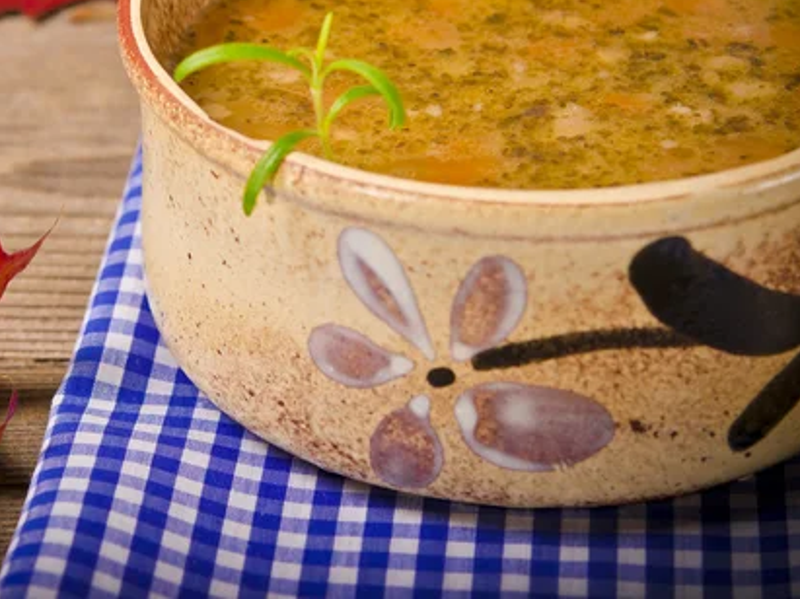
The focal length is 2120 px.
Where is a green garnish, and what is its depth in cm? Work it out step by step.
Pixel: (316, 94)
Opposite edges: (176, 80), (401, 98)
Apparent span = √((401 − 176)² + (98 − 80)²) = 226 px
True span ≈ 3.8 cm
Depth = focal length × true span / apparent span = 2120 × 3.8 / 226 = 35.6 cm
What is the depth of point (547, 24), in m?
0.43
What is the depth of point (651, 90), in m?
0.40
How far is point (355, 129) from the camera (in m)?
0.39
